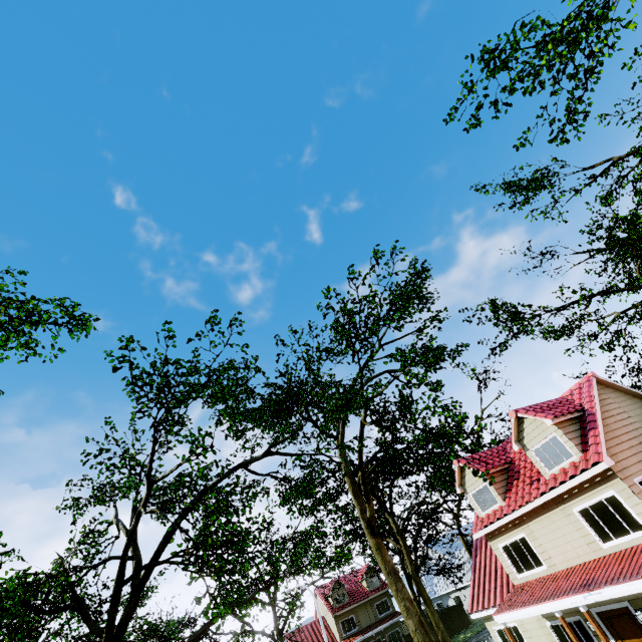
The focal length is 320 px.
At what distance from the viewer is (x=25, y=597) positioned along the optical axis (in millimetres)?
7984

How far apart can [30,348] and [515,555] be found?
25.4 meters

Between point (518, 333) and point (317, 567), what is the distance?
23.3m

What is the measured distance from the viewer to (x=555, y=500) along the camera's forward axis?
13.5 m

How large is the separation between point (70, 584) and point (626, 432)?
806 inches

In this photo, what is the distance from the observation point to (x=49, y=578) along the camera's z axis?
28.9 feet

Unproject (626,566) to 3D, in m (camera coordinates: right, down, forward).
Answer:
(9.99, 8.02, 10.50)

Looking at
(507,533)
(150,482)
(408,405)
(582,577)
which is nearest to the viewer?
(150,482)

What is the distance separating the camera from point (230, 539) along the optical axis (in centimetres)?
670

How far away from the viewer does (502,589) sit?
17.0 metres

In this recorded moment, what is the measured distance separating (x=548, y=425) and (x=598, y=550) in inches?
180

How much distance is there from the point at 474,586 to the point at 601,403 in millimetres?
13583

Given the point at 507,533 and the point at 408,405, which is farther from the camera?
the point at 408,405

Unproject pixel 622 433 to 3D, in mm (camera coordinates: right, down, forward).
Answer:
(12421, 4650, 13227)

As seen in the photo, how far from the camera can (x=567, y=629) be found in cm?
1161

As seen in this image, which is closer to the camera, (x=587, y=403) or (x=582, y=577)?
(x=582, y=577)

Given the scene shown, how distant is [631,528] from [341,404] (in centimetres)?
1116

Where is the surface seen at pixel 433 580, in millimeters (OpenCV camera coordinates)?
(17589, 40416, 50031)

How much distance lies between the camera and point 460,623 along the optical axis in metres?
37.3

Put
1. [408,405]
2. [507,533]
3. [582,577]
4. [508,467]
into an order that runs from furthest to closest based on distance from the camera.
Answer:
[408,405], [508,467], [507,533], [582,577]

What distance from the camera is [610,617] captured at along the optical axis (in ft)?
39.4

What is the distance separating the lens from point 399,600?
20.2 meters
